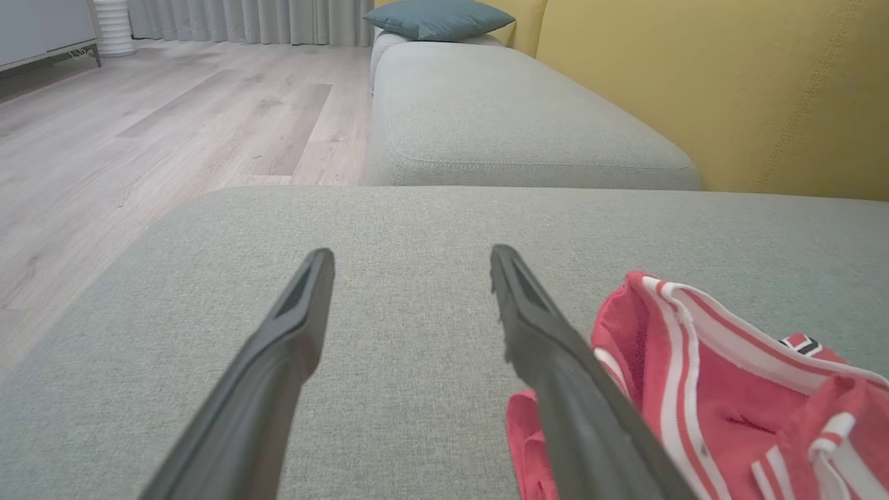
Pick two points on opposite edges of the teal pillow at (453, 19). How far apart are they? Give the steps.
True size ≈ 65.4 cm
Endpoints: (363, 19), (515, 19)
Apparent size = 515 − 363 = 152 px
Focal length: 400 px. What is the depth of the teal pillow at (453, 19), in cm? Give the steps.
Distance = focal length × true size / apparent size = 400 × 65.4 / 152 = 172.1 cm
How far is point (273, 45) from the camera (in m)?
3.393
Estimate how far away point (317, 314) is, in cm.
8.7
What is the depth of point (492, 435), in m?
0.210
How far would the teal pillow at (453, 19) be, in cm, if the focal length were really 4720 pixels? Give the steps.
Distance = focal length × true size / apparent size = 4720 × 65.4 / 152 = 2030.8 cm
